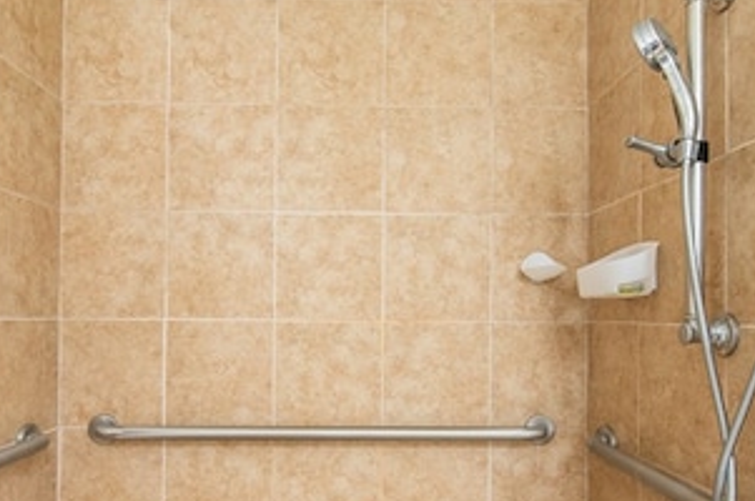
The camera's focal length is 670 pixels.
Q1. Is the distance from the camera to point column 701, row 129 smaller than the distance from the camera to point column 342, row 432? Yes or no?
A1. yes

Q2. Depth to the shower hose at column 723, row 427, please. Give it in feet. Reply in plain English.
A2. The estimated depth of the shower hose at column 723, row 427 from the camera is 4.0 feet.

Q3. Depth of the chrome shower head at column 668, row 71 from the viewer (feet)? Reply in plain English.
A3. The chrome shower head at column 668, row 71 sits 4.4 feet from the camera.

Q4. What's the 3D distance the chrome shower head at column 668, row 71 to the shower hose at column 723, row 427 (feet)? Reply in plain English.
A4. The chrome shower head at column 668, row 71 and the shower hose at column 723, row 427 are 2.3 feet apart.

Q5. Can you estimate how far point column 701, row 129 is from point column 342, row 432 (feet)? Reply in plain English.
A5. Point column 701, row 129 lies at a distance from point column 342, row 432 of about 3.9 feet.

